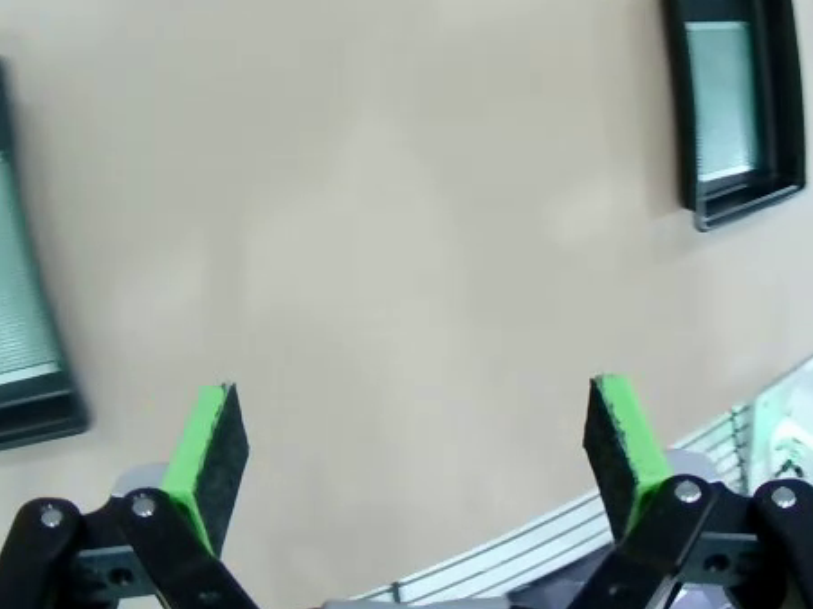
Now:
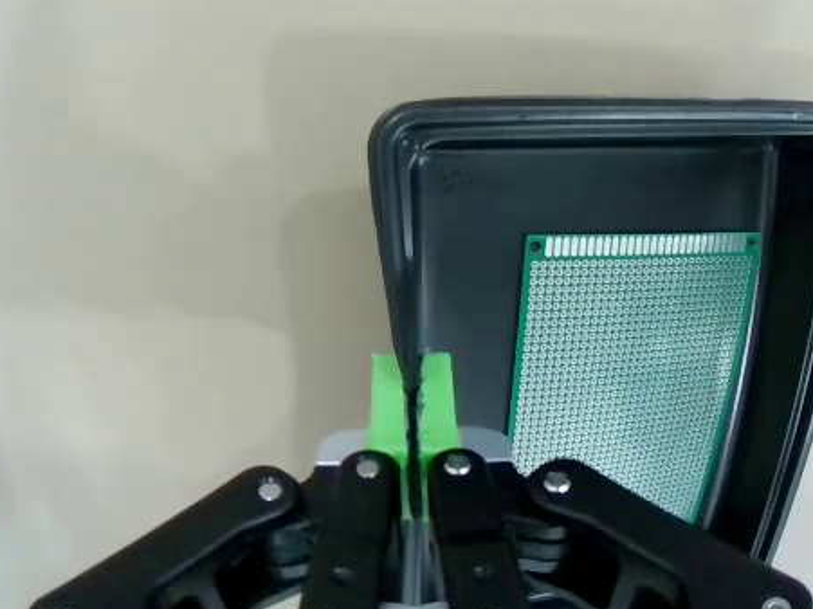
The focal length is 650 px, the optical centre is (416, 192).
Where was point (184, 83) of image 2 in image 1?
[328, 19]
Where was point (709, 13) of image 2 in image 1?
out of view
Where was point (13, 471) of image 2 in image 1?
[214, 290]
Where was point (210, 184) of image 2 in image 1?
[345, 69]
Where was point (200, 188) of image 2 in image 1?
[340, 71]
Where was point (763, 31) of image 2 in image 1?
out of view
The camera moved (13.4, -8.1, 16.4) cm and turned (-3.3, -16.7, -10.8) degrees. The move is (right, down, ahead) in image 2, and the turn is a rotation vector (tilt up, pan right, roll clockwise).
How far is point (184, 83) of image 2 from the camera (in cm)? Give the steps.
In image 1: (328, 19)
Lens distortion: too large to triangulate
Depth ≈ 16.8 cm
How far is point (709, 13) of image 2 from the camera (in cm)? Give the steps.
In image 1: out of view, so can't triangulate
Depth ≈ 17.4 cm
